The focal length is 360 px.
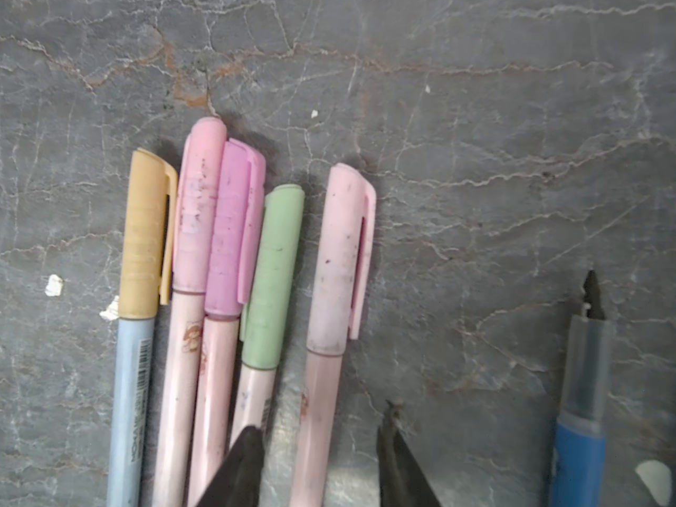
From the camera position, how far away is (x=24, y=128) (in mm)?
144

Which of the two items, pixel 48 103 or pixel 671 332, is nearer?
pixel 671 332

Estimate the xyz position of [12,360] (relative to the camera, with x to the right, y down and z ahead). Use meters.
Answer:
(-0.137, 0.042, 0.141)

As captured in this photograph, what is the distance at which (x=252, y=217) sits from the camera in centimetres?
11.9

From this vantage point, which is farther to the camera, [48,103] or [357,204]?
[48,103]

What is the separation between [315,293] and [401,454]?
50 mm

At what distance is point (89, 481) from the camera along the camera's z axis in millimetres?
136

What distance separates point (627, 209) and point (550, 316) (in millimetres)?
39

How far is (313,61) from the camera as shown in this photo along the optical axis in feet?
0.43

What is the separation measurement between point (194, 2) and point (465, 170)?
12.1cm

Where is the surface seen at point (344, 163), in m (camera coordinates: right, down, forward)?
(0.002, -0.030, 0.128)

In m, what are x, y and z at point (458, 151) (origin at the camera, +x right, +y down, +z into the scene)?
(0.040, -0.032, 0.124)

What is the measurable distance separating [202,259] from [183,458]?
6.7cm

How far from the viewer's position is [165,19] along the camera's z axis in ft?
0.45

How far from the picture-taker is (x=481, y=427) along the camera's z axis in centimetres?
12.1

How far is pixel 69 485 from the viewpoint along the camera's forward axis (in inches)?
5.39

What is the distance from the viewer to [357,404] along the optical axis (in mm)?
126

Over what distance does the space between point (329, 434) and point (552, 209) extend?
0.327 feet

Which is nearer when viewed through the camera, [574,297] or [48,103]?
[574,297]

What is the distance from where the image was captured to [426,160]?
12.5cm

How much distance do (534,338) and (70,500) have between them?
18.3 centimetres
